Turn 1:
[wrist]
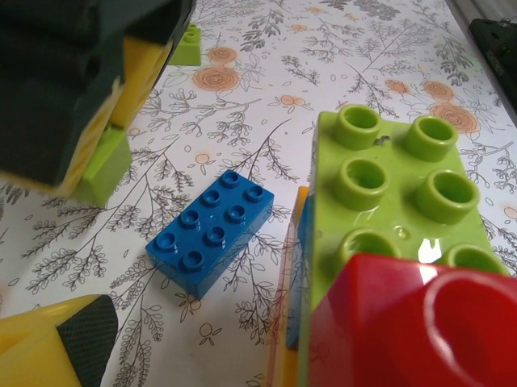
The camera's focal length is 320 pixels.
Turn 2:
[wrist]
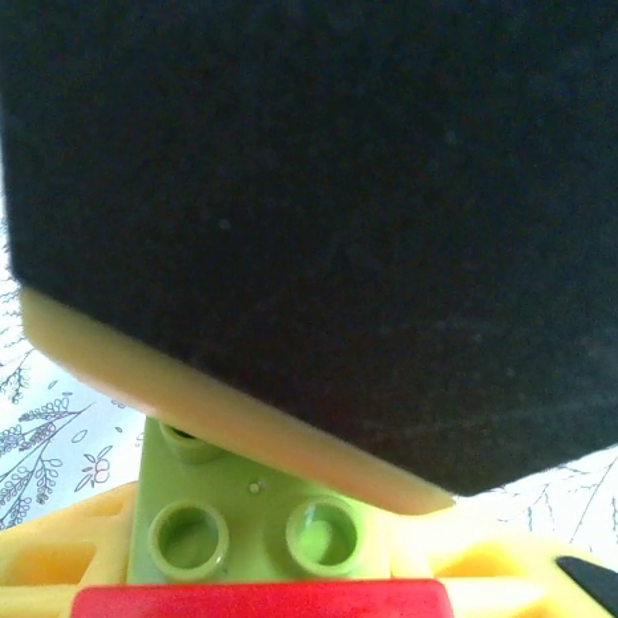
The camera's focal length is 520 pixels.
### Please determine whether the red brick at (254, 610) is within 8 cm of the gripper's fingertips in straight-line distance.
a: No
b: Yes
b

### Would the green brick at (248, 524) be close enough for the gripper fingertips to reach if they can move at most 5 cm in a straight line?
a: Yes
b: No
a

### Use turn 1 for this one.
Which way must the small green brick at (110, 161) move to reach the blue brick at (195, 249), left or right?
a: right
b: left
a

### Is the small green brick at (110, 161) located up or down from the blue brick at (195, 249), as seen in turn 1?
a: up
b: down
a

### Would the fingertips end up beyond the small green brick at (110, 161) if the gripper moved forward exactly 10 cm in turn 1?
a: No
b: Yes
b

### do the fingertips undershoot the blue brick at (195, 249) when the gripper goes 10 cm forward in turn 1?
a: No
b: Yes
a

